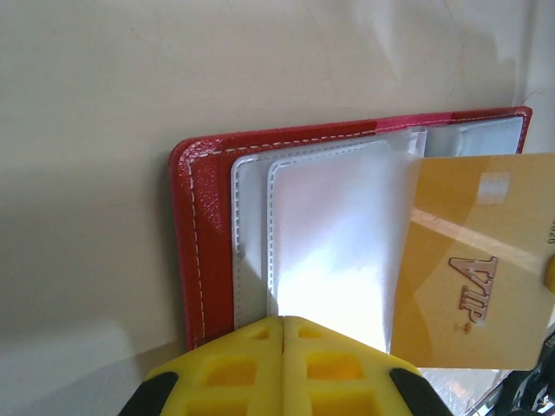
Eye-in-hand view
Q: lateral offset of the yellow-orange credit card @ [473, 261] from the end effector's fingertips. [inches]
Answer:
2.6 in right
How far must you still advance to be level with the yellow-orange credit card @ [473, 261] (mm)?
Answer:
28 mm
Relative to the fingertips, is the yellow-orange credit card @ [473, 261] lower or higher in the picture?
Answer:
higher
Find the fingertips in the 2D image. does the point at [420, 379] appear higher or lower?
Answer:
lower
